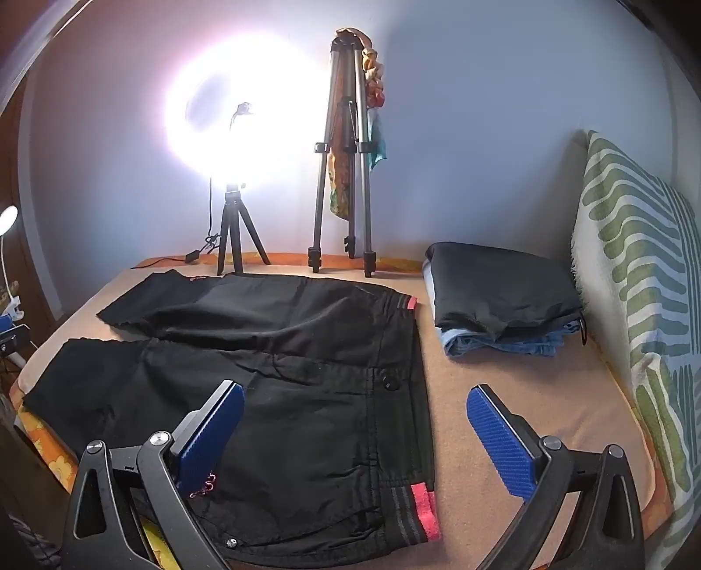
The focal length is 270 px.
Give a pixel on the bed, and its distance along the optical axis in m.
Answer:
(517, 395), 0.267 m

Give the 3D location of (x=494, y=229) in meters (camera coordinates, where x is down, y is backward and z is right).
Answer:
(-0.152, -0.533, 0.304)

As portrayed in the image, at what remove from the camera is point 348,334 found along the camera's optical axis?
1.079 feet

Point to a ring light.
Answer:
[232, 132]

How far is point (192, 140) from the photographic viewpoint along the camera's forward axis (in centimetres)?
46.9

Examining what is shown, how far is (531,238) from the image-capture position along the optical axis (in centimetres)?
52.8

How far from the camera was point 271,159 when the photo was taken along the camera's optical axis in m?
0.49

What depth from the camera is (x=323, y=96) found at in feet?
1.35

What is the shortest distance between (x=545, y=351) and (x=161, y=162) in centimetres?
88.9

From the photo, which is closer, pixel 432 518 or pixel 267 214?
pixel 432 518

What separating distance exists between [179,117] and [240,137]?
24.2 centimetres

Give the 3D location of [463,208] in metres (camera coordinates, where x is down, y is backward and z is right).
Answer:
(-0.189, -0.520, 0.225)

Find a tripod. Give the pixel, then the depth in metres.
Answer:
[366, 197], 0.443 metres

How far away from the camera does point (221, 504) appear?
14.7 cm

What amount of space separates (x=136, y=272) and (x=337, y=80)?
0.64m

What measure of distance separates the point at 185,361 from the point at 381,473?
0.847 ft

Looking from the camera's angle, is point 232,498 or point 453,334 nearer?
point 232,498

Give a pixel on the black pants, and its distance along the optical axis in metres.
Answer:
(272, 377), 0.263 metres

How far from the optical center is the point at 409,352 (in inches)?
12.29

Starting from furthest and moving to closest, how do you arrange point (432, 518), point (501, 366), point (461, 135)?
point (461, 135) > point (501, 366) > point (432, 518)

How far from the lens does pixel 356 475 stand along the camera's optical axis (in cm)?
18.0
